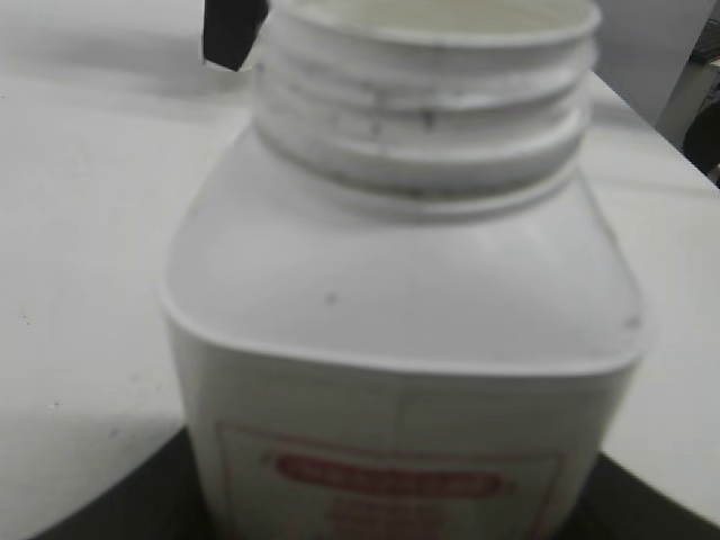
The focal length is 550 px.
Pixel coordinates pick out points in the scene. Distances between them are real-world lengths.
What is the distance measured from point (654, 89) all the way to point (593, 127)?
31.8cm

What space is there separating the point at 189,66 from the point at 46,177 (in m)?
0.135

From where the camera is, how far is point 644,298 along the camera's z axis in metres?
0.215

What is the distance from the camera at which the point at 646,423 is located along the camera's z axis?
6.94 inches

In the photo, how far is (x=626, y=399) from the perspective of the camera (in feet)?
0.593

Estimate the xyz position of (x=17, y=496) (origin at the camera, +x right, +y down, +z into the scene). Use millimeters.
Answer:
(-81, 58, 131)

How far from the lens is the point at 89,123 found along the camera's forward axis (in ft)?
0.880

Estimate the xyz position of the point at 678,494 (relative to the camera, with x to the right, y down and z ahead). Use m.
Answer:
(0.090, 0.069, 0.158)

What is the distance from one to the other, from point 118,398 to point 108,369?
0.011 m

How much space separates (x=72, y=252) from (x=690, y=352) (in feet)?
0.741

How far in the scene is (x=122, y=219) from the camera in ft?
0.707

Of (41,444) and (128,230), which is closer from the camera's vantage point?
(41,444)

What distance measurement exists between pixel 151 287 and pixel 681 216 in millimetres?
253

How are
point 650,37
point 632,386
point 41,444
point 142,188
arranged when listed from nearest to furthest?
point 41,444
point 632,386
point 142,188
point 650,37

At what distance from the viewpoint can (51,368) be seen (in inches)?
6.30

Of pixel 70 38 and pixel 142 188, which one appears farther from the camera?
pixel 70 38

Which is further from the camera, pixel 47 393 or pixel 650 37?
pixel 650 37

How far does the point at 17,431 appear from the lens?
0.472ft

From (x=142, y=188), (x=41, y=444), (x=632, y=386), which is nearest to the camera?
(x=41, y=444)

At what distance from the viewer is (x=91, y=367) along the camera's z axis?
162mm

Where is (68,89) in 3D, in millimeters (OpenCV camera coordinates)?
(-152, -85, 291)

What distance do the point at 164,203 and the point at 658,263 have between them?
214mm

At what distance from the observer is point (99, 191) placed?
227mm
